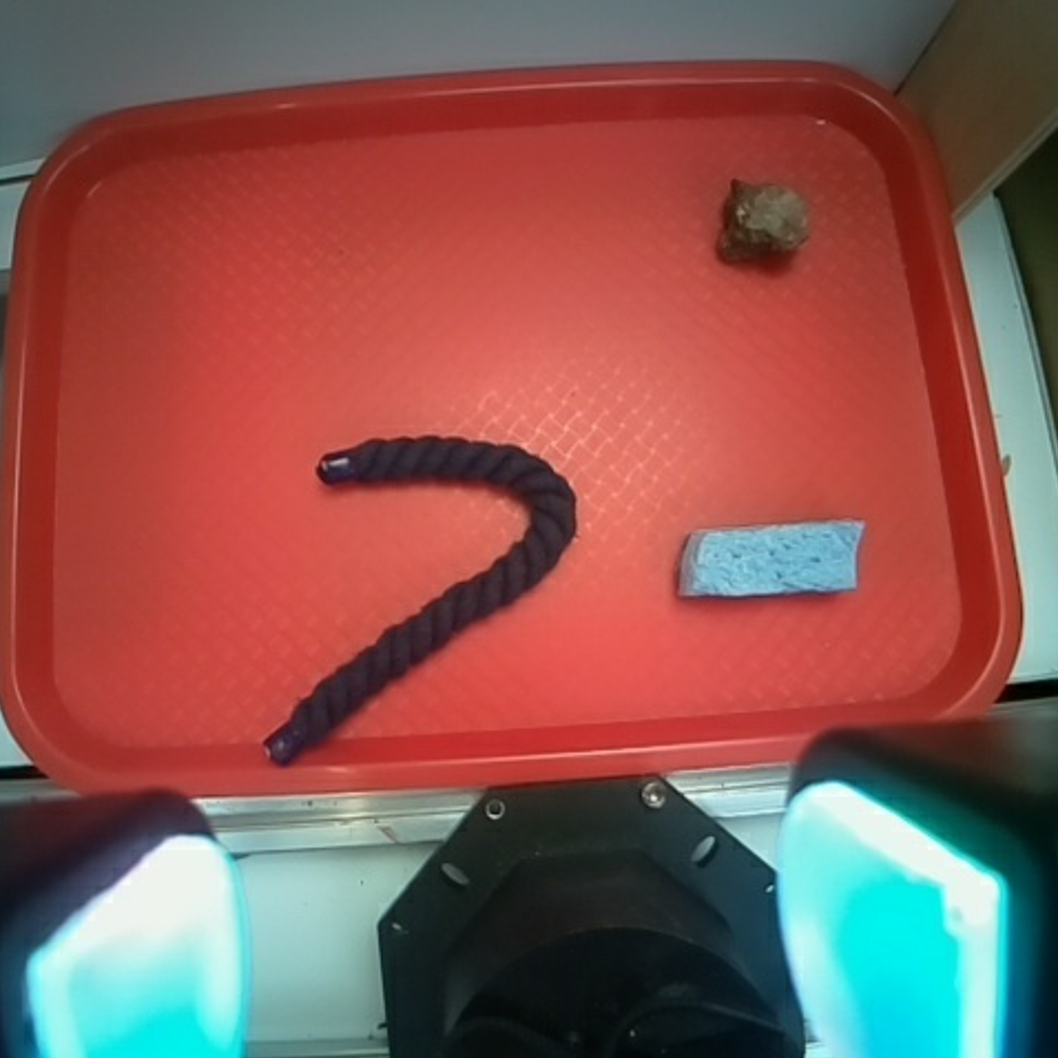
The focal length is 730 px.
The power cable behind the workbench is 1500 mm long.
- I'm wondering whether the red tray located at x=490, y=200 is less wide than 30 inches.
- Yes.
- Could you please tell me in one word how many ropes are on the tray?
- One
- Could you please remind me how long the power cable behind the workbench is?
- It is 1500 mm long.
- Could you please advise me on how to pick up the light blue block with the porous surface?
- Please grip it gently across its narrower side, as it looks soft and could be squashed.
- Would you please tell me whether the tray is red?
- Yes, the tray is red.
